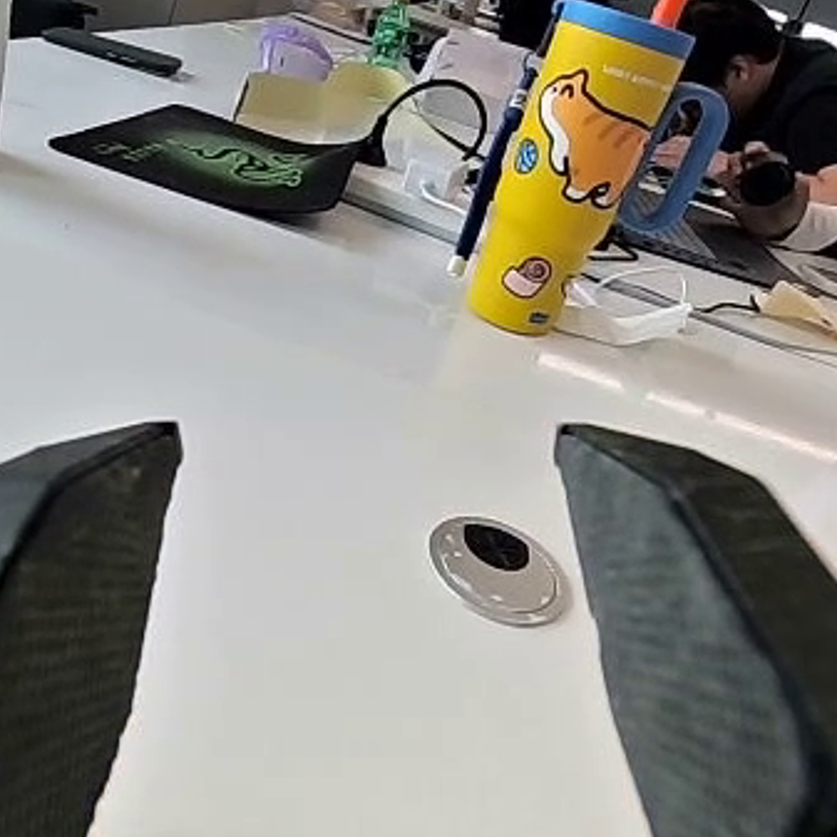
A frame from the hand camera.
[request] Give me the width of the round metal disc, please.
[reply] 56mm
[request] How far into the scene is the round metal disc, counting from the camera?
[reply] 297mm
